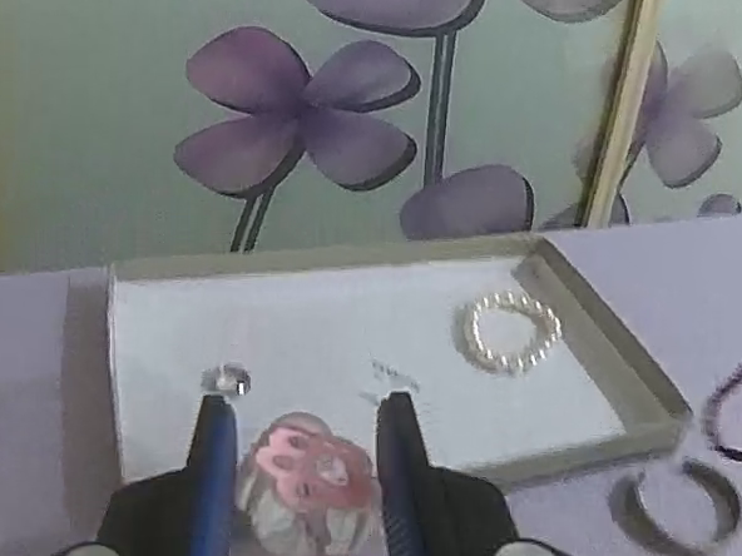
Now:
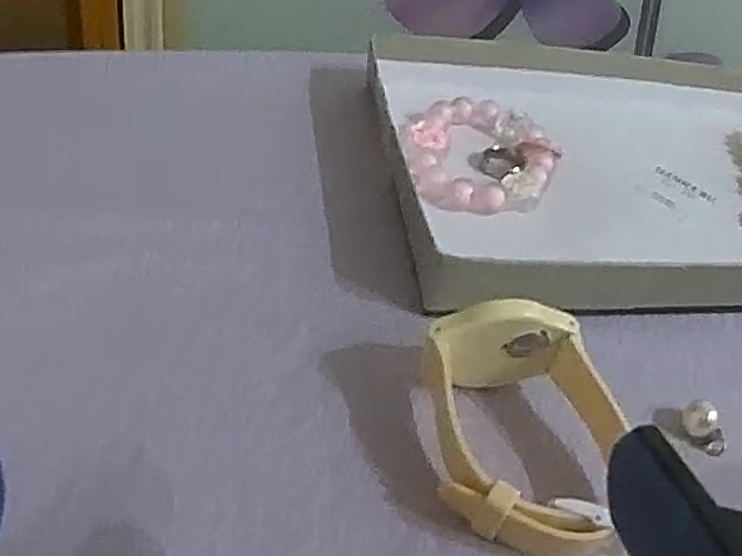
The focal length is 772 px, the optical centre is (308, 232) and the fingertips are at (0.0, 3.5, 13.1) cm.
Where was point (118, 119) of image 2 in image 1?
out of view
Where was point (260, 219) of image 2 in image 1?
[8, 456]
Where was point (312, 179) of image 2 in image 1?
[54, 413]
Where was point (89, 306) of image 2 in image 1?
out of view
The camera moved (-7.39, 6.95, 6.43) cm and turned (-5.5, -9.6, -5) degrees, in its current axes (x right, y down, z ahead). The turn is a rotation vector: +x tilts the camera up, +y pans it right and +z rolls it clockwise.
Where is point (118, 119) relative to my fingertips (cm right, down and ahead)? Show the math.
Same point in image 1: out of view, so can't triangulate
Depth by eye ≈ 36.3 cm
Right of the camera ≈ -9.2 cm
Down from the camera ≈ -5.5 cm
Offset = (right, down, depth) − fingertips = (-9.2, -5.5, 36.3) − (0.0, 3.5, 13.1) = (-9.2, -9.0, 23.2) cm
Between the fingers? no
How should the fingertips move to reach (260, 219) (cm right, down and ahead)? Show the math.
Same point in image 1: (8, 456)
Lens distortion: too large to triangulate
Depth by eye ≈ 30.7 cm
Right of the camera = (x − centre x) × depth / focal length = (260 − 308) × 30.7 / 772 = -1.9 cm
Down from the camera = (y − centre y) × depth / focal length = (219 − 232) × 30.7 / 772 = -0.5 cm
Offset = (right, down, depth) − fingertips = (-1.9, -0.5, 30.7) − (0.0, 3.5, 13.1) = (-1.9, -4.0, 17.6) cm
Between the fingers? no
